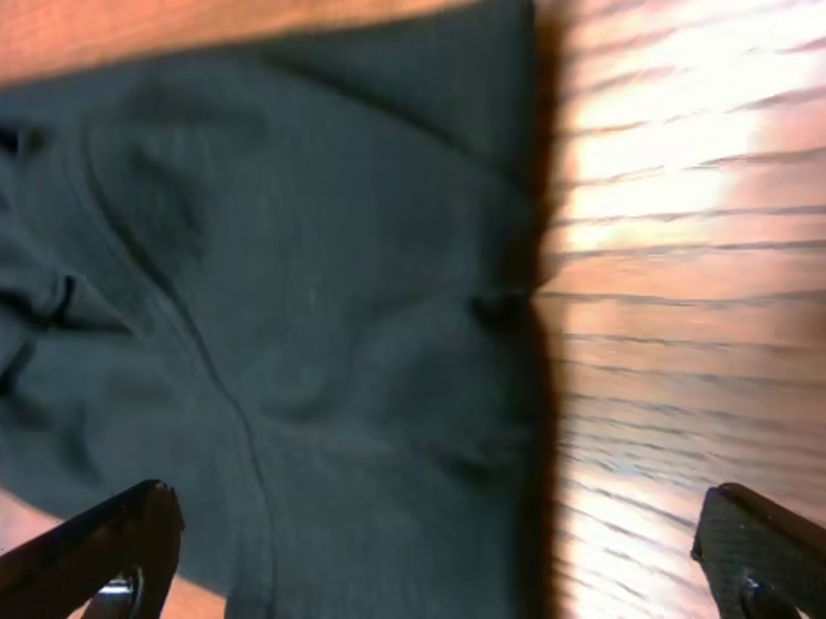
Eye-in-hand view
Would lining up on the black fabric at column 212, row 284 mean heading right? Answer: No.
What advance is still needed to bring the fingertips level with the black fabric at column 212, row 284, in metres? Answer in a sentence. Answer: Depth-wise, along the approach, the black fabric at column 212, row 284 lies in front of the fingers by 0.11 m.
